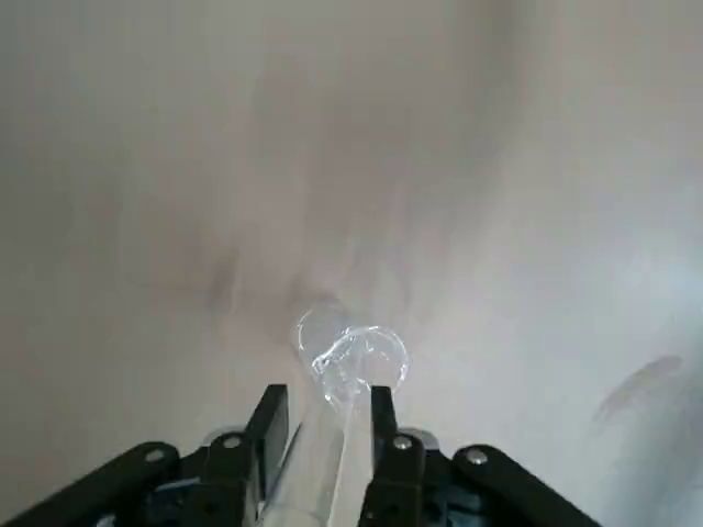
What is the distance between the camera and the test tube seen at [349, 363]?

Roughly 11.0 inches

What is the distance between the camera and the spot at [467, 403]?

Roughly 12.9 inches

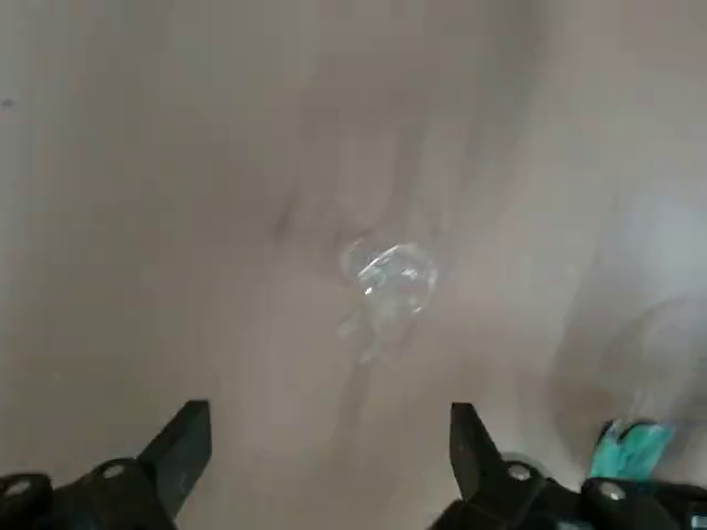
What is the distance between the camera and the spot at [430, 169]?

Roughly 12.9 inches

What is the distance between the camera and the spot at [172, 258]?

Roughly 11.1 inches

